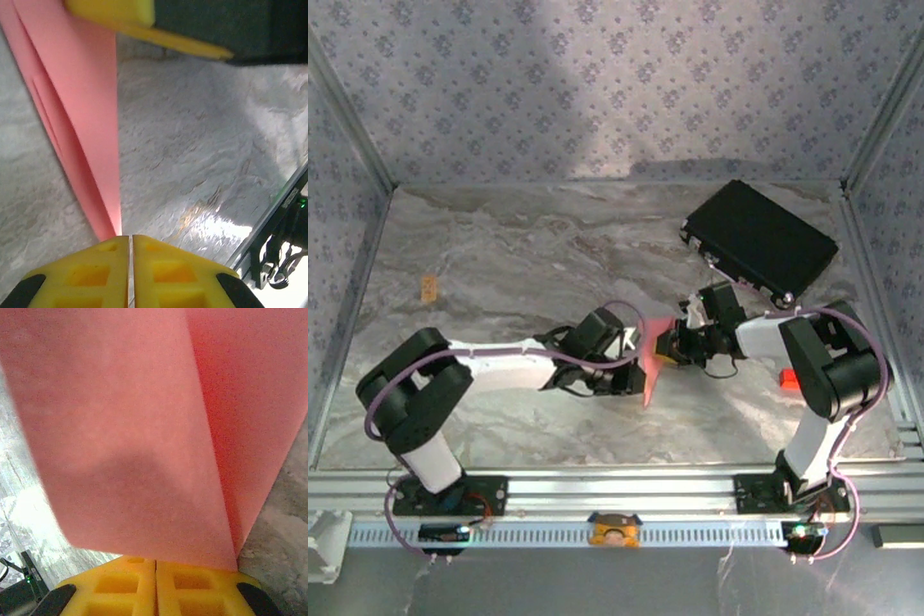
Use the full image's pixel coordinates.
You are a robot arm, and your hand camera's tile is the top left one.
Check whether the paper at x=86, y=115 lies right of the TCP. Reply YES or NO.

NO

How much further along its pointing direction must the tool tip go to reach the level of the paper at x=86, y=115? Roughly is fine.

~3 centimetres

